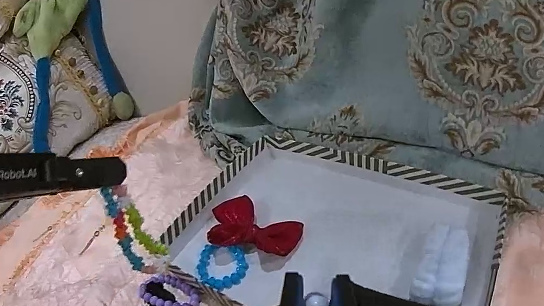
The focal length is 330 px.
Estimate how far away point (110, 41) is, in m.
0.687
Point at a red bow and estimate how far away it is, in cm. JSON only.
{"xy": [234, 215], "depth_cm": 36.7}
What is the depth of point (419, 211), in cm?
35.7
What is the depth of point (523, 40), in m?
0.295
